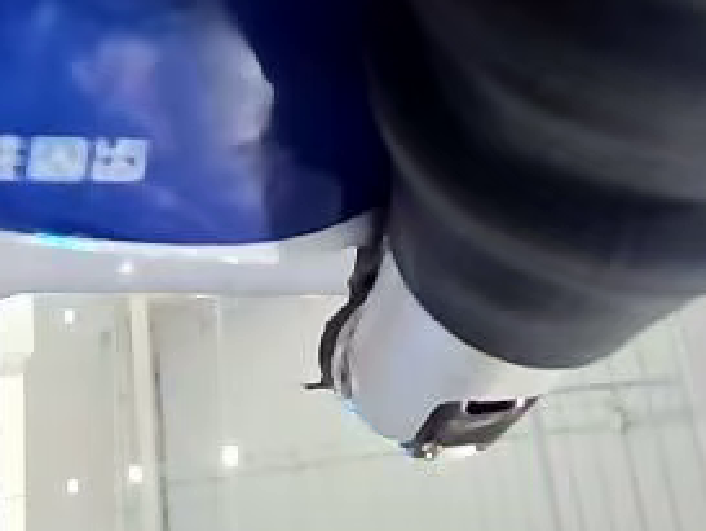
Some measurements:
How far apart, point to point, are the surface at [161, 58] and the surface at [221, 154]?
1.4 centimetres
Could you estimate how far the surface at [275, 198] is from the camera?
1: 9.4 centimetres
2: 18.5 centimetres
1
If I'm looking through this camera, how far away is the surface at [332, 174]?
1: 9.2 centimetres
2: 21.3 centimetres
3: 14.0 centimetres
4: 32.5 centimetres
1
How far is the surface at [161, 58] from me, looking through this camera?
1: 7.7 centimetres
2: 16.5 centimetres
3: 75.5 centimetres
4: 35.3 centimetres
1
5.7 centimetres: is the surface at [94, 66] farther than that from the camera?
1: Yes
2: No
1
